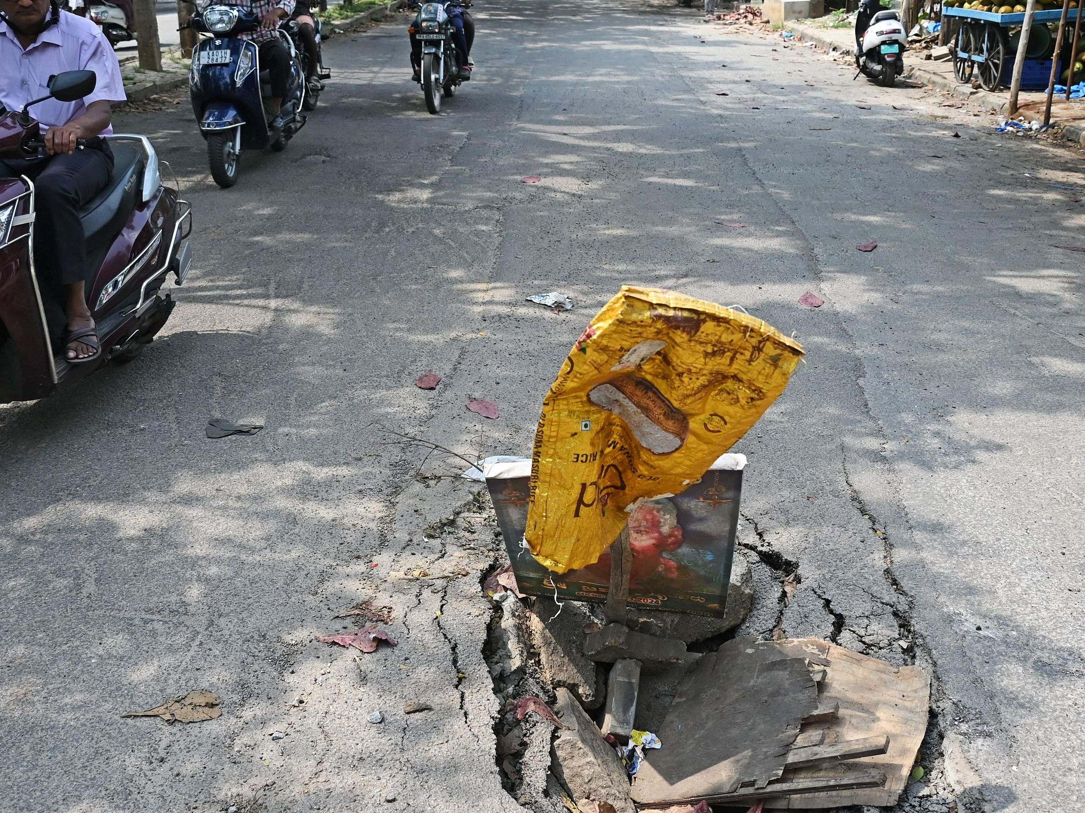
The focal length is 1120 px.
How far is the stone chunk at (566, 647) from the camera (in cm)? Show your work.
Edges: (562, 602), (589, 709)
Physical size ~ 31.0 cm
Size in the image = sqrt((589 - 562)**2 + (709 - 602)**2) = 110 px
Depth = focal length * physical size / size in the image = 1120 * 31.0 / 110 = 315.6 cm
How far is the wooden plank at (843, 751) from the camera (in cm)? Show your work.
Edges: (786, 759), (889, 742)
Physical size ~ 24.1 cm
Size in the image = sqrt((889 - 786)**2 + (759 - 742)**2) = 104 px
Depth = focal length * physical size / size in the image = 1120 * 24.1 / 104 = 259.5 cm
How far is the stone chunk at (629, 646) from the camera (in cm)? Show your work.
Edges: (585, 639), (688, 652)
Physical size ~ 27.6 cm
Size in the image = sqrt((688 - 585)**2 + (652 - 639)**2) = 104 px
Depth = focal length * physical size / size in the image = 1120 * 27.6 / 104 = 297.2 cm
